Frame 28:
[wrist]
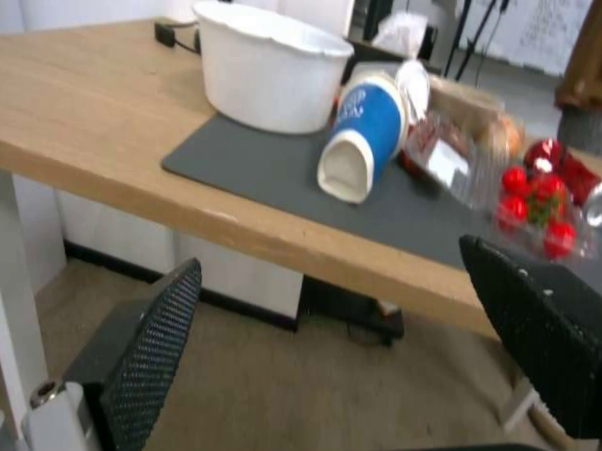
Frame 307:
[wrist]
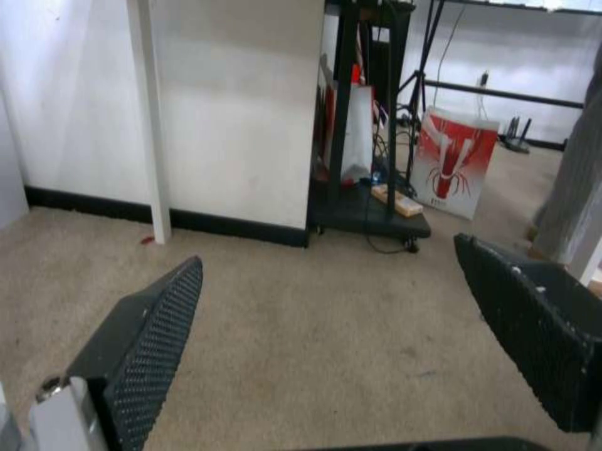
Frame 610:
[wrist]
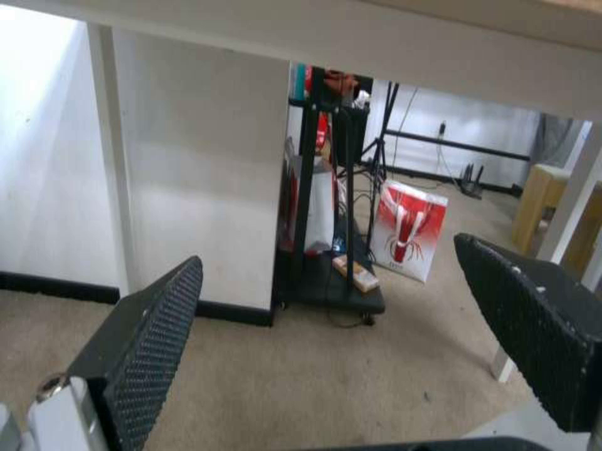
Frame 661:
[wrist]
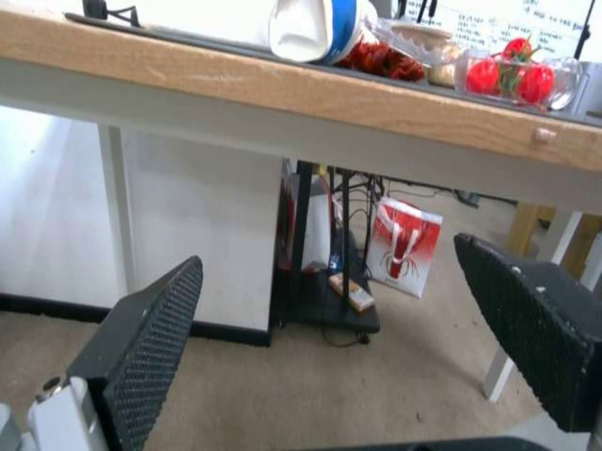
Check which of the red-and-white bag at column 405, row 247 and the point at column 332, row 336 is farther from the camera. That would be the red-and-white bag at column 405, row 247.
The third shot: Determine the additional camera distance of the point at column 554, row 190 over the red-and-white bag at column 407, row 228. My estimate is 40.4 cm.
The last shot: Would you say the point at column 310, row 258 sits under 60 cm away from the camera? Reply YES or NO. NO
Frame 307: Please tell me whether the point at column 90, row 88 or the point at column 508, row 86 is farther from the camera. The more distant is the point at column 508, row 86.
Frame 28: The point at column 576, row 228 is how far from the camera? Looks like 31.8 cm.
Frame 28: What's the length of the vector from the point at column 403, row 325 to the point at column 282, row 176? About 100.5 cm.
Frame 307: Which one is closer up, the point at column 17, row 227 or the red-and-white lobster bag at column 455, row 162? The closer one is the point at column 17, row 227.
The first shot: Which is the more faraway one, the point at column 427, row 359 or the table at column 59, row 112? I think the point at column 427, row 359.
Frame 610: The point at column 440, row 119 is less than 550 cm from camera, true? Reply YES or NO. YES
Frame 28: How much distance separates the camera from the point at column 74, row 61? The camera is 43.3 cm from the point at column 74, row 61.
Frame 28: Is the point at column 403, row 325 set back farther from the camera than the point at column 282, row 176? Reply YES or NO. YES
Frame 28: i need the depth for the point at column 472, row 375 119.3 cm or so.
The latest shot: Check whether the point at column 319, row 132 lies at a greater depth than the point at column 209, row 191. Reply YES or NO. NO
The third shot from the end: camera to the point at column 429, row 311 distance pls Around 79.3 cm.
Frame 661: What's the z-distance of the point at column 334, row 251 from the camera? About 145.1 cm.
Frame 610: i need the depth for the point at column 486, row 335 118.4 cm from the camera.
